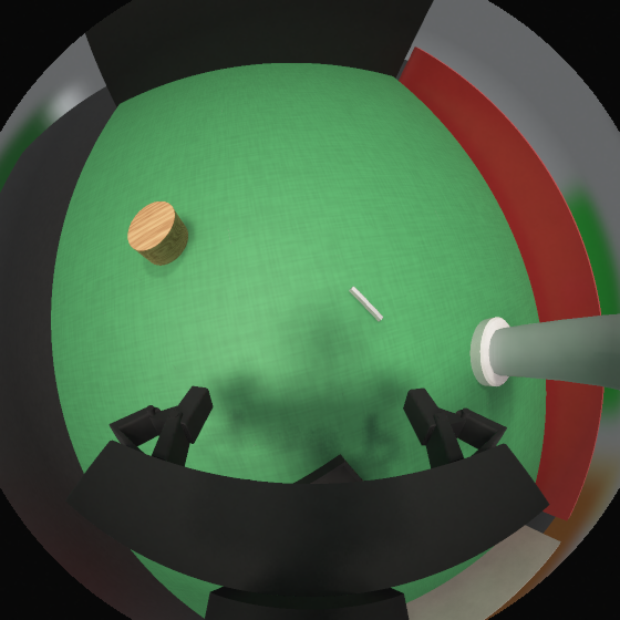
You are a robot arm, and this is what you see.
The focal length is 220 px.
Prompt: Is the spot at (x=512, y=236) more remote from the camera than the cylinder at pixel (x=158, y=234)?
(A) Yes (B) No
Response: A

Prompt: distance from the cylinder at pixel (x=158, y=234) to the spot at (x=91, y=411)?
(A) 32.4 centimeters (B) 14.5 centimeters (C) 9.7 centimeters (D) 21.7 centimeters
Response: D

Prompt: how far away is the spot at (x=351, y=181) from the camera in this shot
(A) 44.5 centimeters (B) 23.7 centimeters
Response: B

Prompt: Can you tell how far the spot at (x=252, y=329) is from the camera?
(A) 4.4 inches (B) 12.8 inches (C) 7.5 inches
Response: C

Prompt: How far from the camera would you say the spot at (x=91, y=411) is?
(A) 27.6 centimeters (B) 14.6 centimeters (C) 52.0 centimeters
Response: B

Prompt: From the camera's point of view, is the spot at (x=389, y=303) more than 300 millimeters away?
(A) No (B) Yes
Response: A

